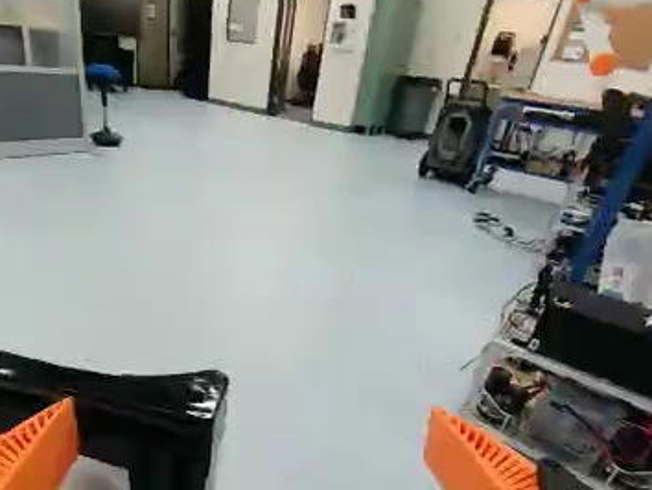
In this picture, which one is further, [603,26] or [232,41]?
[232,41]

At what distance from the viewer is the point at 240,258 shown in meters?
2.233

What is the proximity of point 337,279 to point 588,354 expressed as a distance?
1.220 meters

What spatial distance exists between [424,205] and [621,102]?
1.454m

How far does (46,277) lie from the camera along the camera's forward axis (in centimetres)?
172.8

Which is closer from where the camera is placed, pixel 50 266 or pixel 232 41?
pixel 50 266

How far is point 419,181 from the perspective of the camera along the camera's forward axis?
466.3 cm

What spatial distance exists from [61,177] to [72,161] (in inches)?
20.37

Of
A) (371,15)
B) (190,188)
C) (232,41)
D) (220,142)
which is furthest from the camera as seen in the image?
(232,41)

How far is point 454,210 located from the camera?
12.456 feet

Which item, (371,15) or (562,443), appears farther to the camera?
(371,15)

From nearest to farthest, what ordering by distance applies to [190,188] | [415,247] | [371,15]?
[415,247] < [190,188] < [371,15]

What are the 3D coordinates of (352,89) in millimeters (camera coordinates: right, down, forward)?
(326, -2081, 6603)

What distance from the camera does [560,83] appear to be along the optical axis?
619.4 cm

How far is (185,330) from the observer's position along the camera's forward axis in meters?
1.552

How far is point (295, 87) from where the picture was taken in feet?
23.934

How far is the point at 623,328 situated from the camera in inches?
43.85

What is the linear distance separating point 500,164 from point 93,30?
22.711ft

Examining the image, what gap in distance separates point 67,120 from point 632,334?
4.017 meters

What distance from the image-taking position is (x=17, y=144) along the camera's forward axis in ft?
10.860

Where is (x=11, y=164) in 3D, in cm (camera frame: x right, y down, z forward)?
(-238.9, -62.4, 317.1)

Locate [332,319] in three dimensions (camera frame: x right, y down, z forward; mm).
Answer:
(27, 317, 1826)

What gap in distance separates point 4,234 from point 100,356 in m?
1.216
